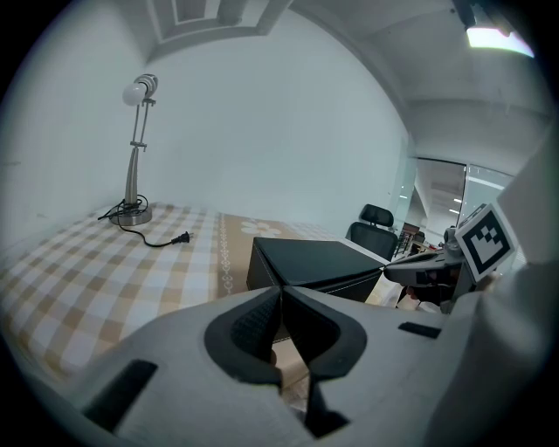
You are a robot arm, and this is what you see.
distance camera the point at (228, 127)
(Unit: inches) ~19.9 inches
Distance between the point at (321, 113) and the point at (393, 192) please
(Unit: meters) ~1.464 meters
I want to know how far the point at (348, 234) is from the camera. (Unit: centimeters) ~114.8 centimeters
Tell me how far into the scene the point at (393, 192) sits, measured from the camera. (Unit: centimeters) ~139.5 centimeters
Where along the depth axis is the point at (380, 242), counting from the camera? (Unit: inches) ~43.4 inches
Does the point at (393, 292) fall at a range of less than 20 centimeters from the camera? no
